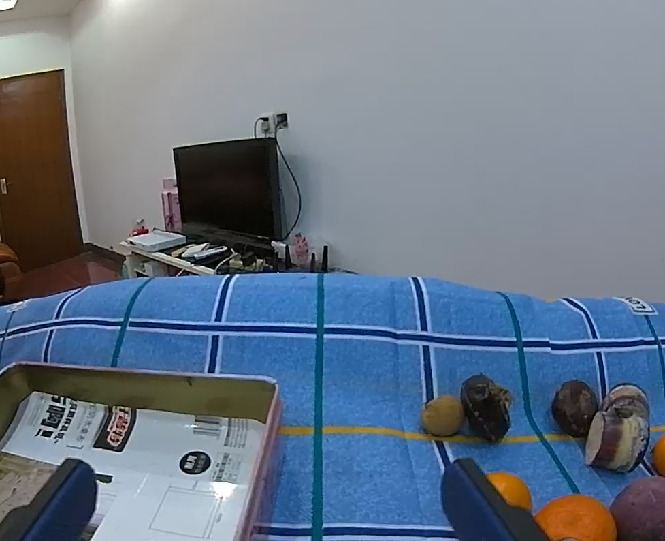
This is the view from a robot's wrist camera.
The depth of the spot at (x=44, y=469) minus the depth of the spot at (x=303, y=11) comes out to -133.7 cm.
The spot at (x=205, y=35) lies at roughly 195.0 cm from the camera.
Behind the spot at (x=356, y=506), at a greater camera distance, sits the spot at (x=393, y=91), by 120.0 cm.
